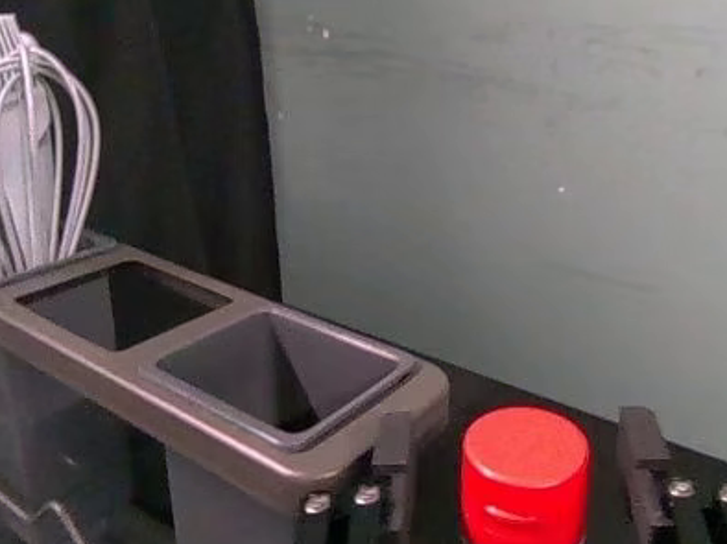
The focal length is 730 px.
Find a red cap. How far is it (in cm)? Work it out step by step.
Position in the image: (524, 456)
Edge pixels: (462, 487), (587, 487)
Apparent size = 587 − 462 = 125 px
Physical size ≈ 2.7 cm
Depth = focal length × physical size ÷ apparent size = 730 × 2.7 ÷ 125 = 15.8 cm
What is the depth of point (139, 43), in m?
0.86
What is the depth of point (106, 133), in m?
0.87
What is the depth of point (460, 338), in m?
0.89
